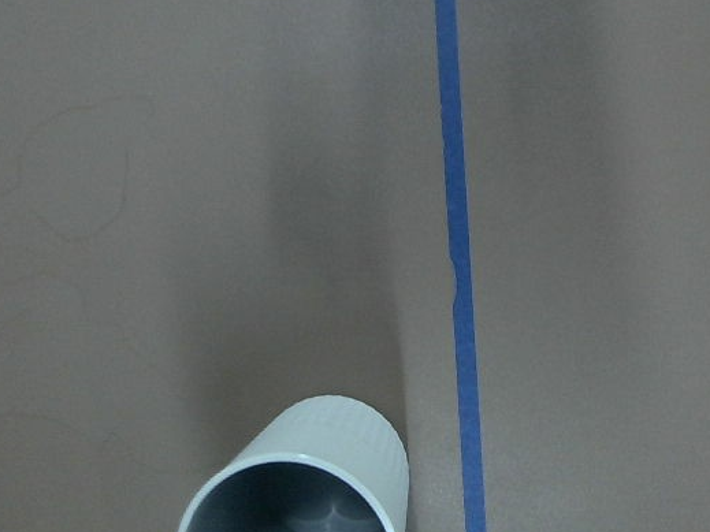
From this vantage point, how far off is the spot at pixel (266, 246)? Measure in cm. 32.1
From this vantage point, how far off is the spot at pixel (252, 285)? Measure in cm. 32.3
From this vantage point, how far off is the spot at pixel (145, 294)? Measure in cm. 33.2
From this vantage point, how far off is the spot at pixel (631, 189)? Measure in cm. 29.4
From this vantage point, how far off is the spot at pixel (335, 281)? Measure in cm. 31.6
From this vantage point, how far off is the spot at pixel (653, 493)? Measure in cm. 30.0
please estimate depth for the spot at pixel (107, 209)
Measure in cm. 33.2
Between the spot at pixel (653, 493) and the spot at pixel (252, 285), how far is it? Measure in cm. 21.9
